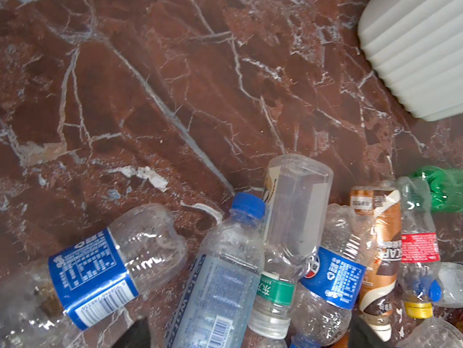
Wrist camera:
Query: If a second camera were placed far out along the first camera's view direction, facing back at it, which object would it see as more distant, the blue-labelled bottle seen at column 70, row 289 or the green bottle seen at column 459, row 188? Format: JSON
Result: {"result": "the blue-labelled bottle"}
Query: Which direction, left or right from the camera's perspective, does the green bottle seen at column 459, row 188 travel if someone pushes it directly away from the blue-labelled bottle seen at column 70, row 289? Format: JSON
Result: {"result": "right"}
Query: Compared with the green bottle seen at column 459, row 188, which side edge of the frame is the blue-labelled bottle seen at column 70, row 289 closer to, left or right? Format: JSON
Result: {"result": "left"}
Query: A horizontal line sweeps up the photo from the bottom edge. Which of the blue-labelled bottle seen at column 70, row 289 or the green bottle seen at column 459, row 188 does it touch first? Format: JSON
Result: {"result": "the blue-labelled bottle"}
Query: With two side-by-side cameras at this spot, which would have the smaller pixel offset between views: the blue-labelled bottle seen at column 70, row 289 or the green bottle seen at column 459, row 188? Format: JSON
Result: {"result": "the green bottle"}
